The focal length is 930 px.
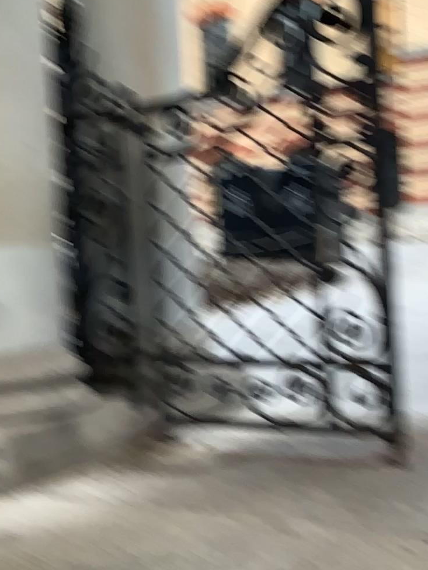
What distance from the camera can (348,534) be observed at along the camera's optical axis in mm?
1982

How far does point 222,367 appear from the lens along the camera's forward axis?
10.2 ft

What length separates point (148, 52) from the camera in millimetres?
3318

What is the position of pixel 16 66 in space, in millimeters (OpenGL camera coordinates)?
(-574, 639, -2735)

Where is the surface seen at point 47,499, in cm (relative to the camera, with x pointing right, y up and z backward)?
(-42, -54, -240)

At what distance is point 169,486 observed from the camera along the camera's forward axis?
245 centimetres

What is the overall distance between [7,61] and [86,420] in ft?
3.64

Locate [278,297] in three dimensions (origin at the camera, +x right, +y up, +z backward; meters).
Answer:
(0.20, -0.04, -2.79)

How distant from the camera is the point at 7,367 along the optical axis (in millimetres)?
2686

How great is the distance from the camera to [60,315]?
287 centimetres

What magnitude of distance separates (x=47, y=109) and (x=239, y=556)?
1.53 metres

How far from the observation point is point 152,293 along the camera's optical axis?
3.35 m

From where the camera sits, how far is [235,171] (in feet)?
9.30

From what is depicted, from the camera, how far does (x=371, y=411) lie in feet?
8.92
